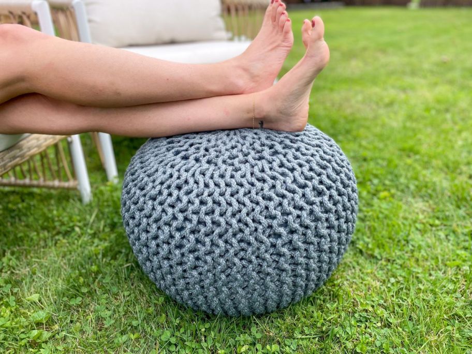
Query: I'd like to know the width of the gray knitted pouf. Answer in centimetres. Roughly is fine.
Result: Around 47 cm
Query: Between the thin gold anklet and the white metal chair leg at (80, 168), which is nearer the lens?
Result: The thin gold anklet
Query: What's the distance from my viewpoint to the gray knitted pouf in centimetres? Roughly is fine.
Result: Around 124 cm
